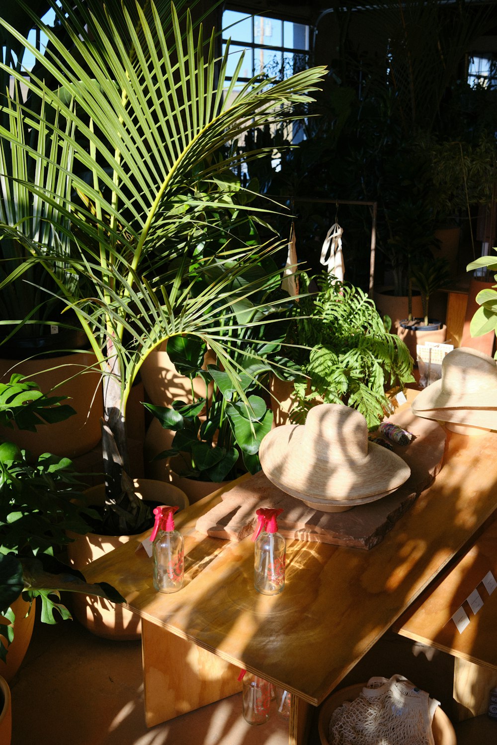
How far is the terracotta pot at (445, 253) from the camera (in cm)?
496.1
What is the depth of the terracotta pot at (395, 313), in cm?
424.2
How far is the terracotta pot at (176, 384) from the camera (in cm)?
282.4
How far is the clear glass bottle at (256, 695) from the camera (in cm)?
201.0
